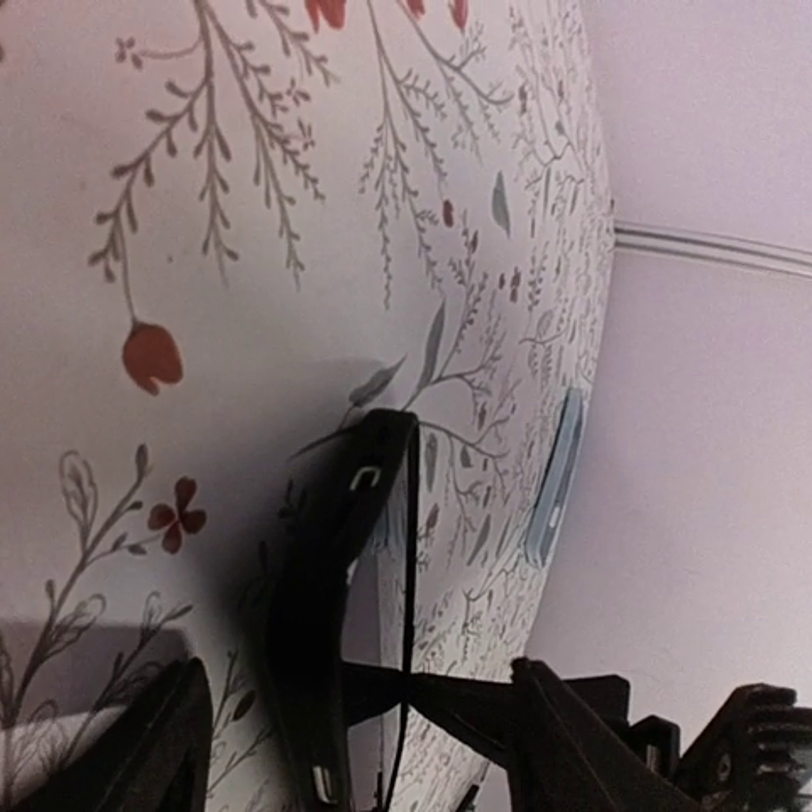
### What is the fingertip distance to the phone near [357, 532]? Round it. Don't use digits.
three centimetres

